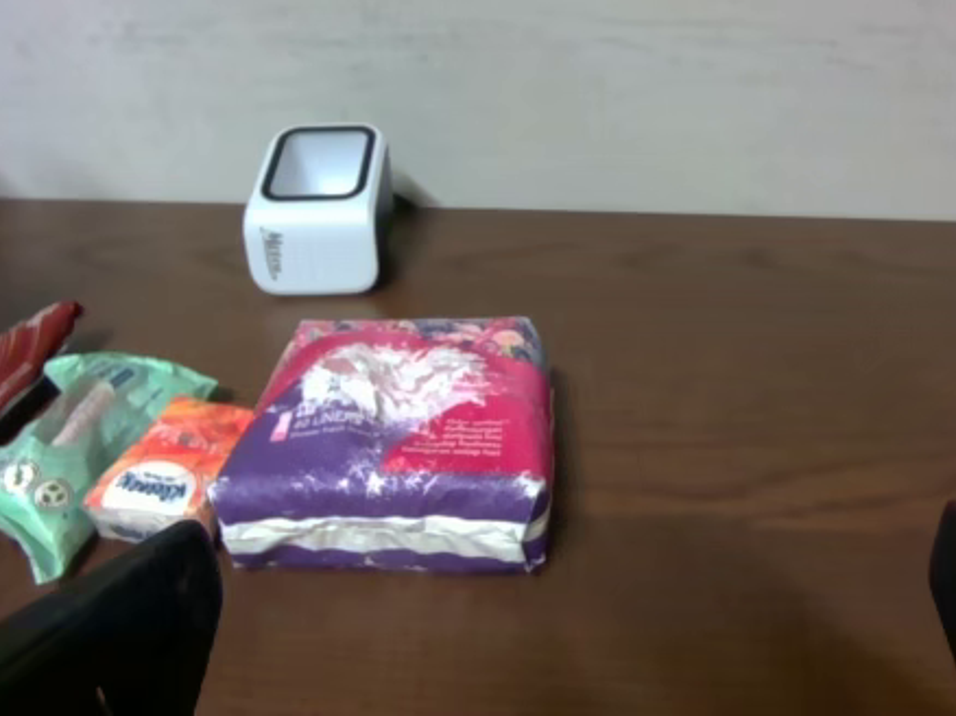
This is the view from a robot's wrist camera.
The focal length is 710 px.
**After a 4.7 inches push forward along its pointing axis, is the end effector still shy of the orange packet at (147, 494)?**
Yes.

**Would you say the teal packet at (16, 483) is left or right of the gripper? Reply in plain English.**
It's left for the teal packet at (16, 483).

**Tell me whether the orange packet at (147, 494) is left or right of the end effector. Reply in plain English.**
It's left for the orange packet at (147, 494).

**how far is the teal packet at (16, 483) in front of gripper along the direction its pointing
Reply in plain English.**
The teal packet at (16, 483) is 6.3 inches ahead.

